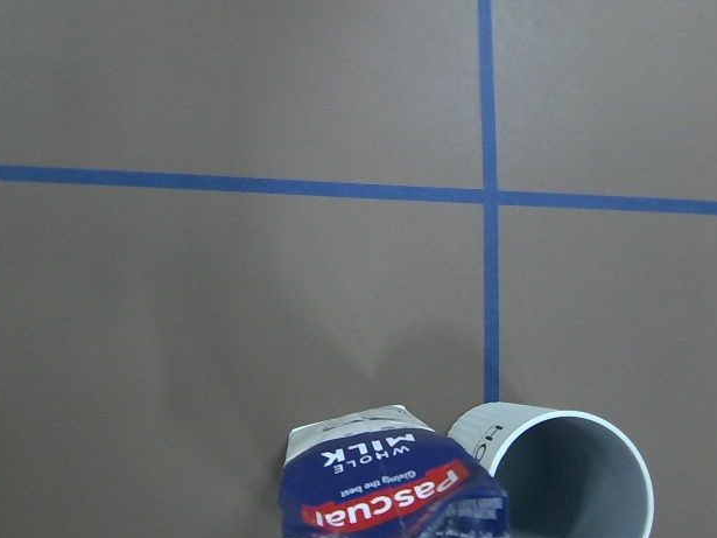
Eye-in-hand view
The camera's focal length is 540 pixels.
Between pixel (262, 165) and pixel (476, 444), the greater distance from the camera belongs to pixel (262, 165).
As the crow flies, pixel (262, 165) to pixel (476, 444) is 21.6 centimeters.
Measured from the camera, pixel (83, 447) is 32.2 centimeters away.
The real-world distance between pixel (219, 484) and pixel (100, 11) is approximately 31.8 centimeters.
